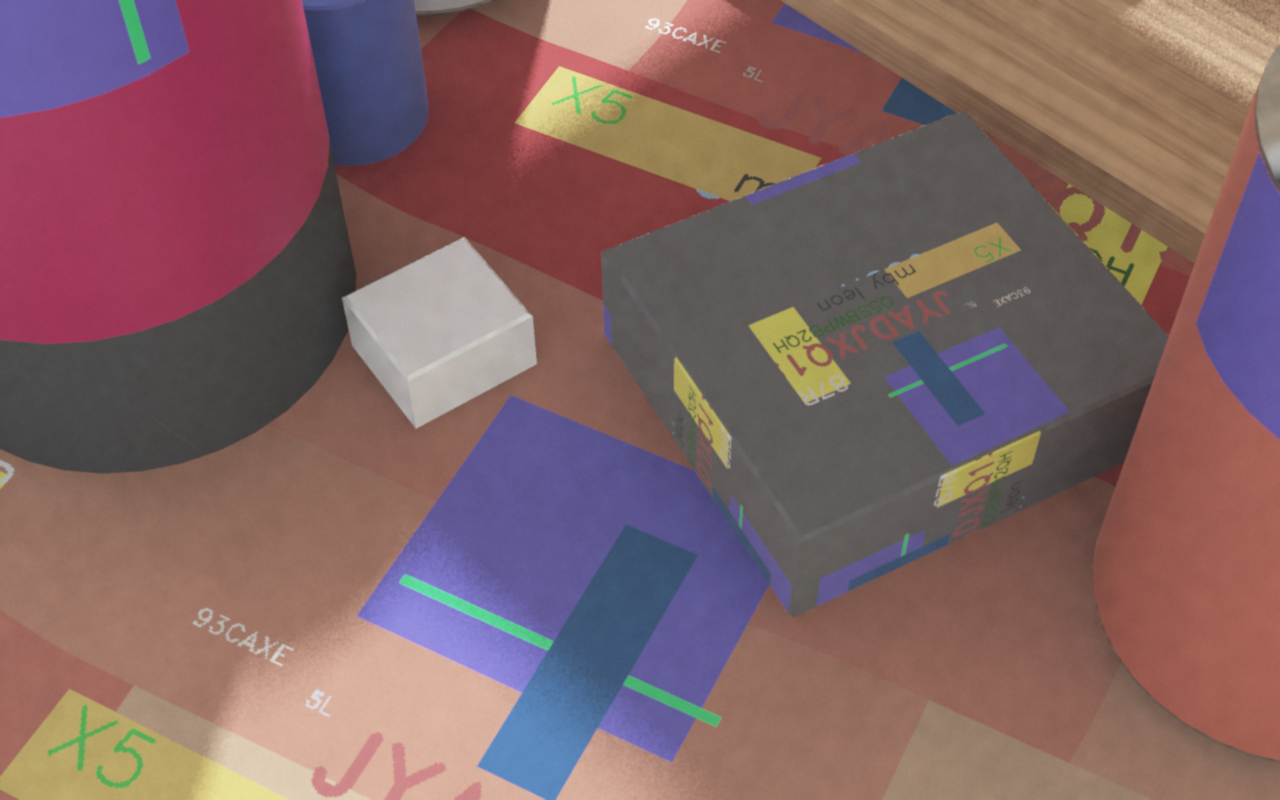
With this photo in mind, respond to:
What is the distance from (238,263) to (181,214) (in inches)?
0.77

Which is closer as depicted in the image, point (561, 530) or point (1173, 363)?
point (1173, 363)

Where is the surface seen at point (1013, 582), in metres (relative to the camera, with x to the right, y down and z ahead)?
(0.069, 0.034, 0.332)

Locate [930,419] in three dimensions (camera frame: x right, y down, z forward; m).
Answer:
(0.052, 0.003, 0.322)

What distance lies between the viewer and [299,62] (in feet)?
1.043

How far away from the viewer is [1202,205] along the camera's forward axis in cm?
37.7

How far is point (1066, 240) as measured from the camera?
1.141ft

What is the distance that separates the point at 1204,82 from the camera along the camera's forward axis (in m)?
0.399

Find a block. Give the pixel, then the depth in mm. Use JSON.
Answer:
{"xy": [440, 331], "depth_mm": 349}

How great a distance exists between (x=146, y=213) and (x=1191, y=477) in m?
0.173

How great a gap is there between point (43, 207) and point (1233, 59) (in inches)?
10.22

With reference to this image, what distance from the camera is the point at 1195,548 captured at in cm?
28.0

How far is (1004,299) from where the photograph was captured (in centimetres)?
33.9

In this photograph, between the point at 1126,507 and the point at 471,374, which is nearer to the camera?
the point at 1126,507

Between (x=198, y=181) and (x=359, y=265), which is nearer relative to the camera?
(x=198, y=181)

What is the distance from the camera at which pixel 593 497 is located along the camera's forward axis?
34.5 cm

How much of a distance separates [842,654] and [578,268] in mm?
105

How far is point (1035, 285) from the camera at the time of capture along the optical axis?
13.42 inches
